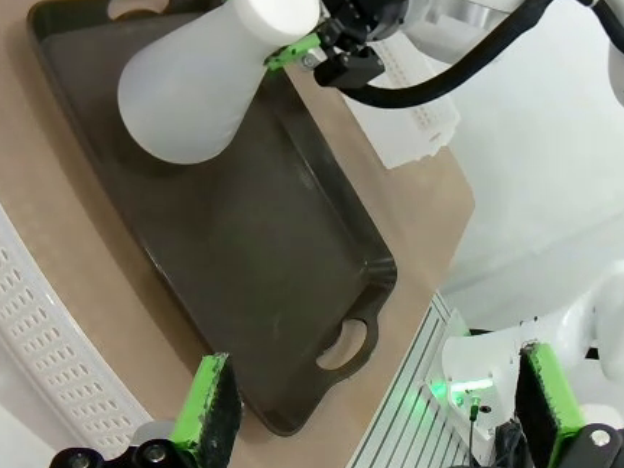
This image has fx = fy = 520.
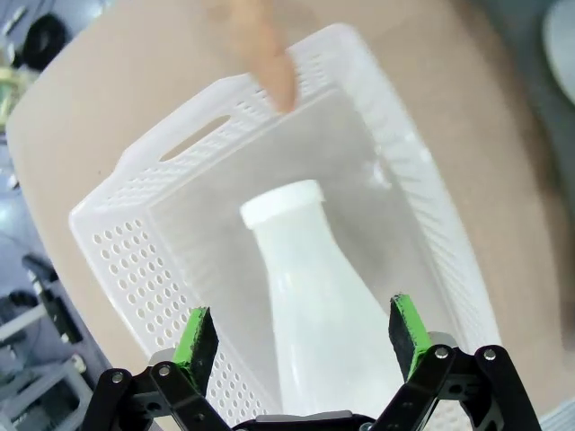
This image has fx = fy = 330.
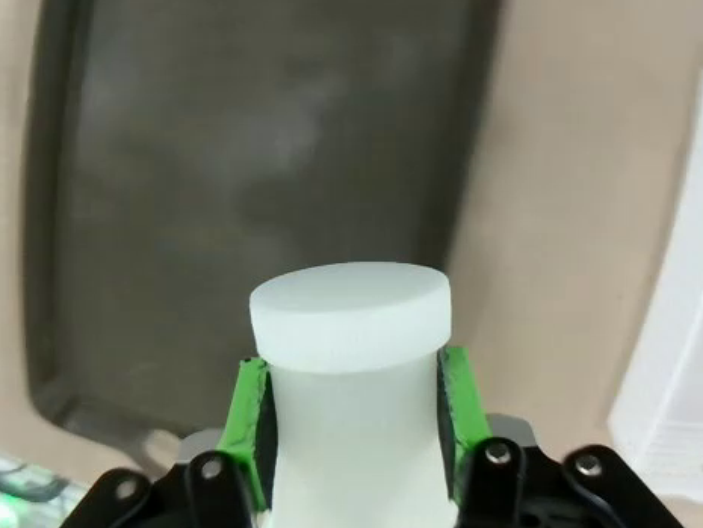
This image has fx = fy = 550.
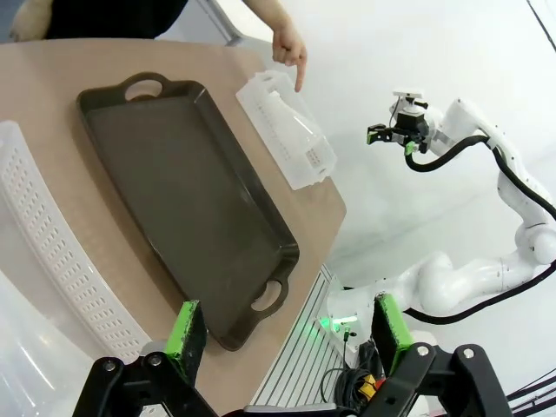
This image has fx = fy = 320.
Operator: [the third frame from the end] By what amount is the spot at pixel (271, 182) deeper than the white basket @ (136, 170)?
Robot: roughly 5.4 centimetres
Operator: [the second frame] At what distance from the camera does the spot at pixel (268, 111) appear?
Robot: roughly 20.5 centimetres
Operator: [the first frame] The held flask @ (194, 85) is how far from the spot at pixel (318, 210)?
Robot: roughly 25.3 centimetres
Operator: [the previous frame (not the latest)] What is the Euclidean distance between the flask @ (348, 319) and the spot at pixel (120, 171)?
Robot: roughly 27.9 centimetres
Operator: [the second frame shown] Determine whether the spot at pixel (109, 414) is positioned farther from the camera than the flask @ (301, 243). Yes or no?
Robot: no
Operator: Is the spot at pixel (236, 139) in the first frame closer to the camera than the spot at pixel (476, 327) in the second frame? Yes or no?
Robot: no
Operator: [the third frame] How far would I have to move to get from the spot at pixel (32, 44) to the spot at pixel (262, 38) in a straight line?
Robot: roughly 17.1 centimetres
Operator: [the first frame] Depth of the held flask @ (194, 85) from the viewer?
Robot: roughly 34.1 centimetres
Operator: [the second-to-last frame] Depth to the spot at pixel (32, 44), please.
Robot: roughly 32.0 centimetres
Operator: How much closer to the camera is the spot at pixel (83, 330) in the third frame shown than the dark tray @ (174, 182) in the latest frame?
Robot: 5.8 centimetres
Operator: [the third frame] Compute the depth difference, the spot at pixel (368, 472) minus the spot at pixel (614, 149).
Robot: roughly -18.8 centimetres
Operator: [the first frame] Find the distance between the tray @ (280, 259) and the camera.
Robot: roughly 49.3 centimetres
